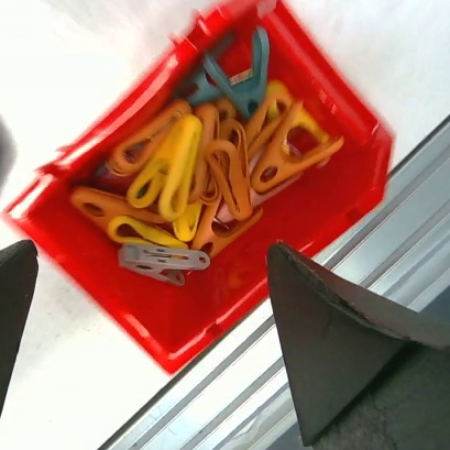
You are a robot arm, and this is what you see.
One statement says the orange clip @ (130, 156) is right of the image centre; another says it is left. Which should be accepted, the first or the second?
the second
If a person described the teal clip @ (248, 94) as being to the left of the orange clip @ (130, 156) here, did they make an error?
yes
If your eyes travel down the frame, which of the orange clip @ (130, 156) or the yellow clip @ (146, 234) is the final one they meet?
the yellow clip
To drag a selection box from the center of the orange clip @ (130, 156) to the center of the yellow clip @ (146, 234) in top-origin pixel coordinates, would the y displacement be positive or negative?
positive
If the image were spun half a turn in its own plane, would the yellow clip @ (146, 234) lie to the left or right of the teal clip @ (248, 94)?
right
